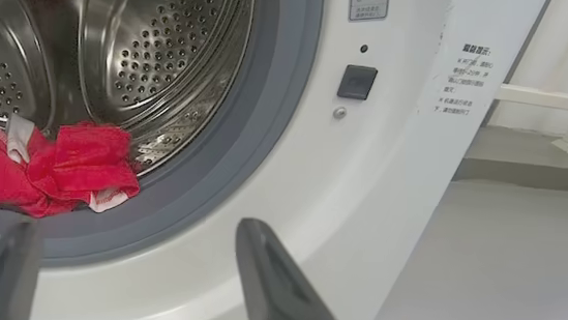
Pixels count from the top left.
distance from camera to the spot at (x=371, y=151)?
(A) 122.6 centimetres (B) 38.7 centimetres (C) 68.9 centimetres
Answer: B
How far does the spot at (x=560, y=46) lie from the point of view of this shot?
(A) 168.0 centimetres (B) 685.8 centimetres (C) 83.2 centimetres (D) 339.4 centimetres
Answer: A
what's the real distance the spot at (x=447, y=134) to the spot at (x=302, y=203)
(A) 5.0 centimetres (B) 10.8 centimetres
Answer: B
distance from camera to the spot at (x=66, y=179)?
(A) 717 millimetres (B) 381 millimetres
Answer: B
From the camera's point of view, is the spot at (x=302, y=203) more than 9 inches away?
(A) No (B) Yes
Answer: B
